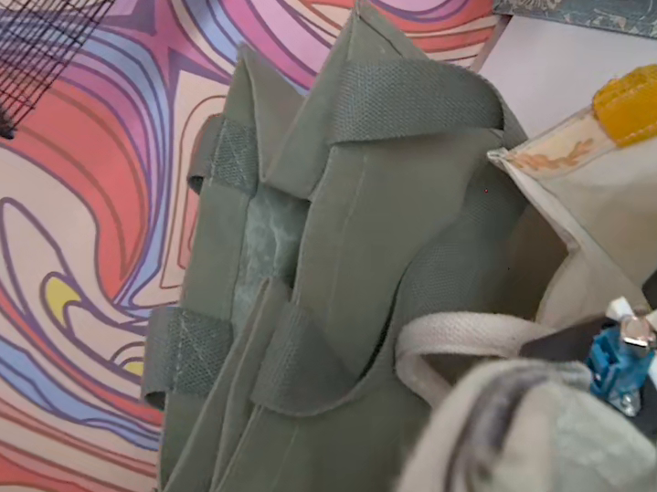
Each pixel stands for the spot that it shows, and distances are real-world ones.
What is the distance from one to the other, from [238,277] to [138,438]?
1.328ft

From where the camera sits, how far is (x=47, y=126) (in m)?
0.539

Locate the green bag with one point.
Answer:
(342, 290)

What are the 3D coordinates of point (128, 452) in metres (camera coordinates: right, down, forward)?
(-0.183, 0.183, 0.687)

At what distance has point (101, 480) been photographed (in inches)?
26.93

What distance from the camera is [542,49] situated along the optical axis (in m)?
0.612

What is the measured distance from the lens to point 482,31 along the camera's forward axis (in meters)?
0.704

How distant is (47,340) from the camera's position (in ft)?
1.988

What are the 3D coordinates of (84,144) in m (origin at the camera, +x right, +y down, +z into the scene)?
(-0.192, -0.083, 0.557)

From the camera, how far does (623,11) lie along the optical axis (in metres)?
0.533

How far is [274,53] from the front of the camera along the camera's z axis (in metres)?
0.600

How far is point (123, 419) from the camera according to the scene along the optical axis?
67.1 cm
